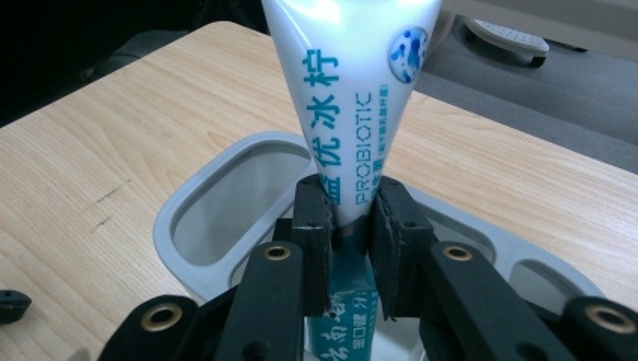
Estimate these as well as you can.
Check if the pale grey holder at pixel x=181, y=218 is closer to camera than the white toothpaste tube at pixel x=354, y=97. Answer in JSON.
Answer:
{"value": false}
